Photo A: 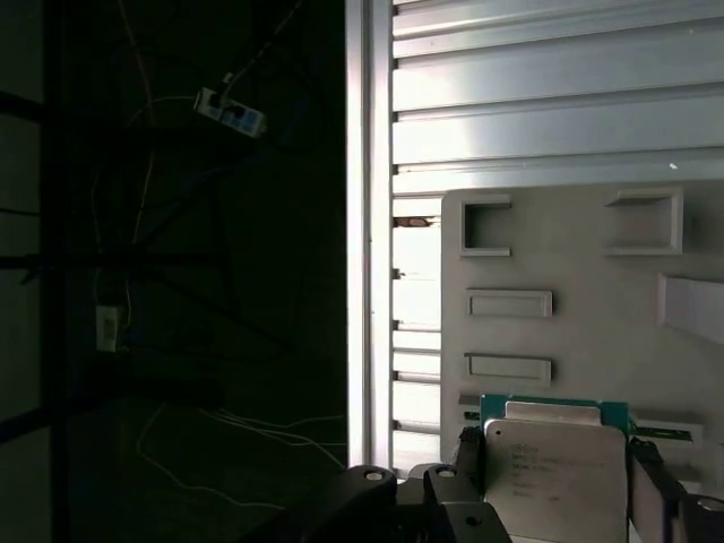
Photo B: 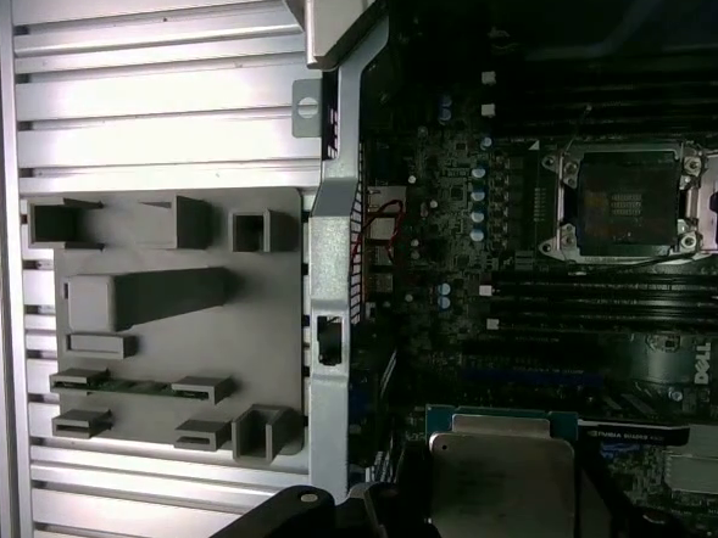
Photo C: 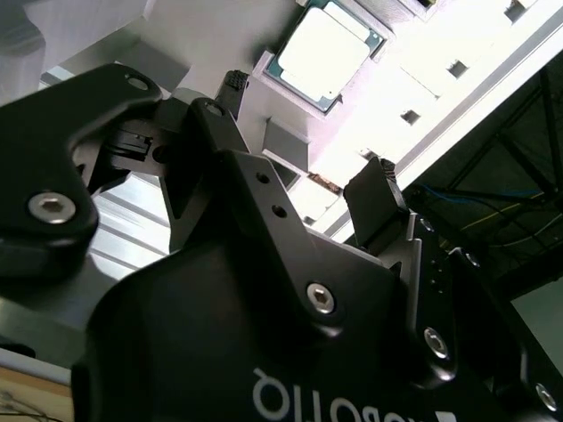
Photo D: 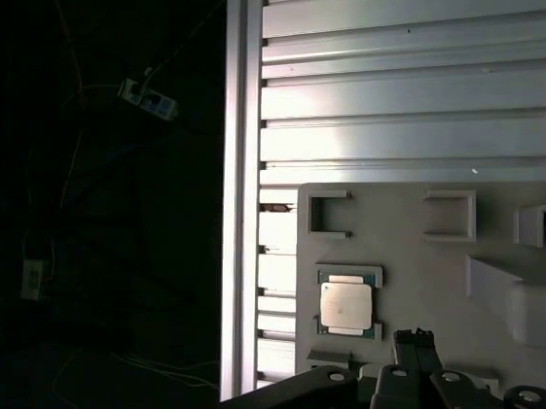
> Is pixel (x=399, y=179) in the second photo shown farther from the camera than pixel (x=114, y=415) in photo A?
nope
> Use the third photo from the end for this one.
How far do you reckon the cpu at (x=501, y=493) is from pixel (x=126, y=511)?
about 382 millimeters
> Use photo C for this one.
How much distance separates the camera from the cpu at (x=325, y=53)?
about 204 millimeters
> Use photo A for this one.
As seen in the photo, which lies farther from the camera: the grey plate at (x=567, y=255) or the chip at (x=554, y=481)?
the grey plate
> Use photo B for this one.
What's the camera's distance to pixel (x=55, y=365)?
about 401 millimeters
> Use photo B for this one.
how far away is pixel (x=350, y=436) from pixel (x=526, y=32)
about 239 millimeters
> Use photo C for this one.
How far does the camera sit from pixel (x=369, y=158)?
about 271 millimeters
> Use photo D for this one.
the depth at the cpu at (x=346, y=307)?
about 315 millimeters
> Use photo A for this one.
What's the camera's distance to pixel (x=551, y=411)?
about 146 millimeters
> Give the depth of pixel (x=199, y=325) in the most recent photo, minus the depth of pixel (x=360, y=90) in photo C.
957 millimeters
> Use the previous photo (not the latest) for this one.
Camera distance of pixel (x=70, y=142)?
about 73 millimeters
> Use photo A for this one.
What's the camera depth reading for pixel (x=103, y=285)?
about 1377 millimeters
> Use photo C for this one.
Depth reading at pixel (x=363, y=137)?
about 260 millimeters
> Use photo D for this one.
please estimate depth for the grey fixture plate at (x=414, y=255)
about 313 millimeters
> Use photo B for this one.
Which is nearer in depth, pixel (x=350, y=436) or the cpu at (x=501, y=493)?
the cpu at (x=501, y=493)
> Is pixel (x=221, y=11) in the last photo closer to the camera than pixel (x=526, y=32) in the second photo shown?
nope
